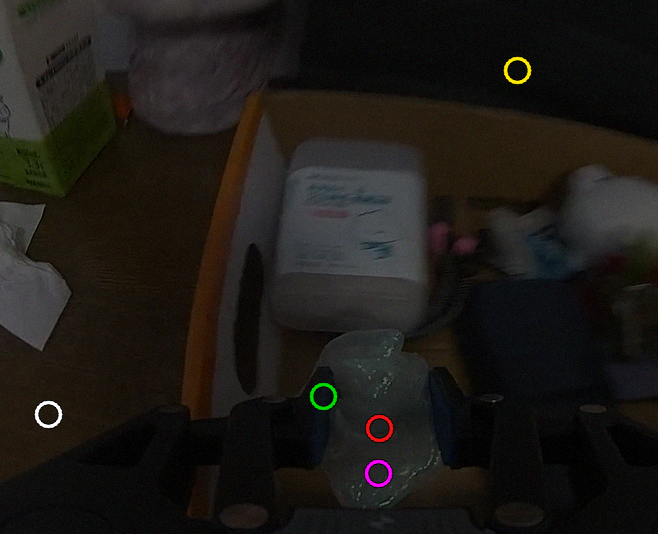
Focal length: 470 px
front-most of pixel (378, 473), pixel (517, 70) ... pixel (378, 473)
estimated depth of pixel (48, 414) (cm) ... 19.0
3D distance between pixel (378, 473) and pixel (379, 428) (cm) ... 1.4
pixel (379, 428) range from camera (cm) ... 13.3
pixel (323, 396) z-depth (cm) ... 11.9
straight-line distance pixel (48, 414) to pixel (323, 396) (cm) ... 15.7
